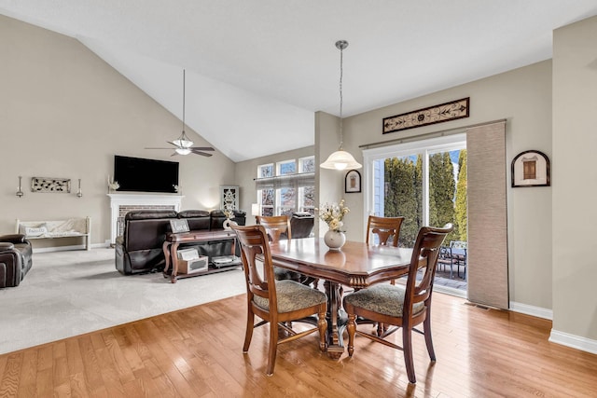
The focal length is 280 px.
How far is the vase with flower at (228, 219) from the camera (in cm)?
491.4
